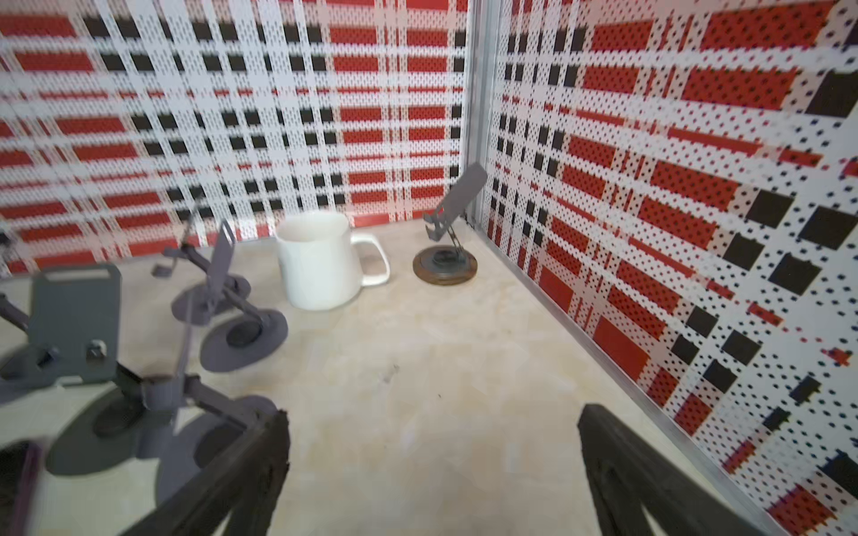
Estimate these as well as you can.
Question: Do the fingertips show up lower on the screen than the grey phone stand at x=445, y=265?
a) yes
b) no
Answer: a

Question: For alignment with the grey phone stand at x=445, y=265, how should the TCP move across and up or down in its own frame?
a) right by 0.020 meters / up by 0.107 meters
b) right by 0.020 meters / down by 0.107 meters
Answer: b

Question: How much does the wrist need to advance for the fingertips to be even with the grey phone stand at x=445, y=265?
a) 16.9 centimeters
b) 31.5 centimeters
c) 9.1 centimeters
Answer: b

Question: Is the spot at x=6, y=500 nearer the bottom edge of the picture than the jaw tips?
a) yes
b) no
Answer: a

